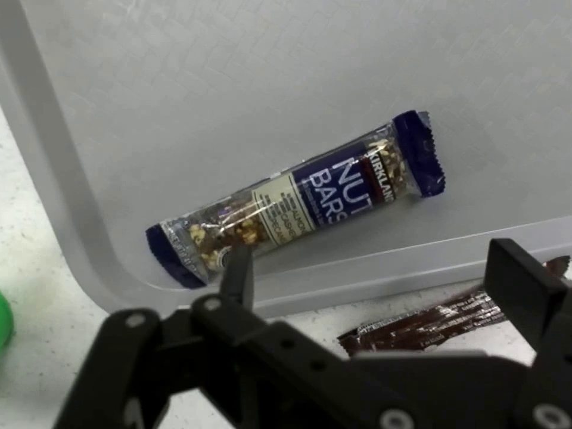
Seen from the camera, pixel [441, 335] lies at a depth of 9.9 inches.
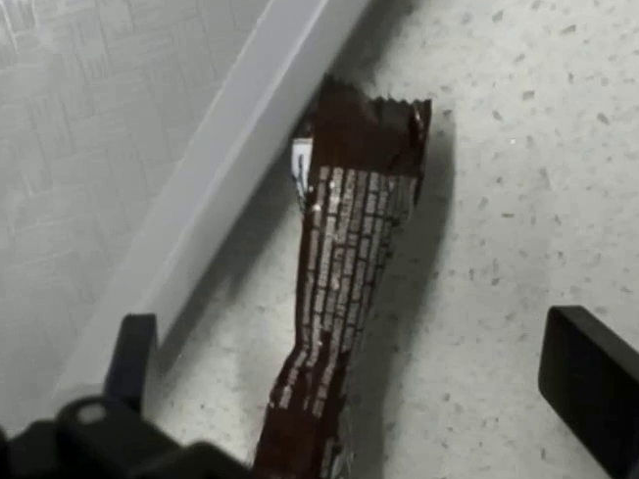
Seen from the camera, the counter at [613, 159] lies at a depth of 7.4 inches.
